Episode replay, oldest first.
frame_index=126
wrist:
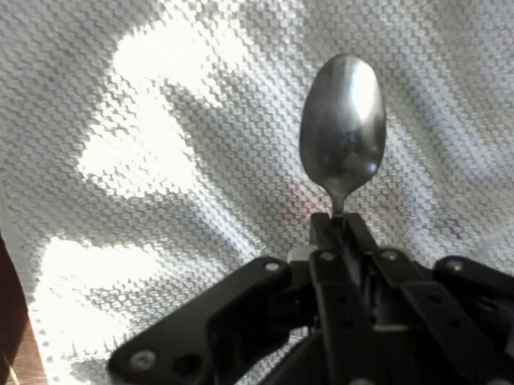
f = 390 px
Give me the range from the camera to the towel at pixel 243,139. 19.7 cm or so.
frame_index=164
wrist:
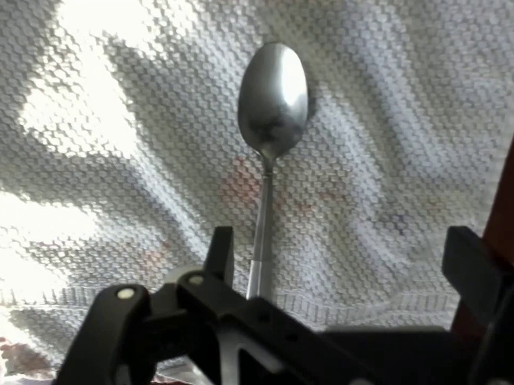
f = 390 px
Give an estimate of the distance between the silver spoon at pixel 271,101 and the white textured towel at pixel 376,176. 7.0 cm
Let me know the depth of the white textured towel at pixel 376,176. The depth is 20.7 cm.
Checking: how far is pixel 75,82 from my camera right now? The camera is 18.6 cm from pixel 75,82.
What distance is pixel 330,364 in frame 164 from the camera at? 7.4 cm, roughly.
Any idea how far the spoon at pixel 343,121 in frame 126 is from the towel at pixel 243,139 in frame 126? Around 6.1 cm, point to point.
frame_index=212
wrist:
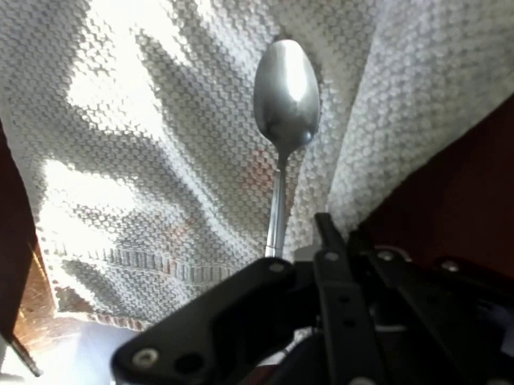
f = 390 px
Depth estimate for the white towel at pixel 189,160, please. Estimated at 21.7 cm.
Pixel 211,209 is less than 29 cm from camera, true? yep
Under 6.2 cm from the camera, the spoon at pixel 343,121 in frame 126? nope
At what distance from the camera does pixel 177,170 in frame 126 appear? That's 19.8 cm.
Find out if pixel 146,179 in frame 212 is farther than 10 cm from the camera yep
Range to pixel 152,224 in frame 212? Estimated at 24.3 cm.
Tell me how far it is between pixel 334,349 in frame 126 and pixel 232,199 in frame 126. approx 13.1 cm
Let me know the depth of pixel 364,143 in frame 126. That's 15.4 cm.
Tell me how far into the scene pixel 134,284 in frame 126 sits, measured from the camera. Its depth is about 21.8 cm.
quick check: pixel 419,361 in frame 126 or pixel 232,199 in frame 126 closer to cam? The nearer one is pixel 419,361 in frame 126.
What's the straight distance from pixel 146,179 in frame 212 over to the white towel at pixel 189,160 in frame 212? About 3.0 cm, straight-line.
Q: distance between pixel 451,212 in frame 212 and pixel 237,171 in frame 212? Around 11.6 cm.
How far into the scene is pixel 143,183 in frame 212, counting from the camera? Roughly 23.0 cm from the viewpoint.
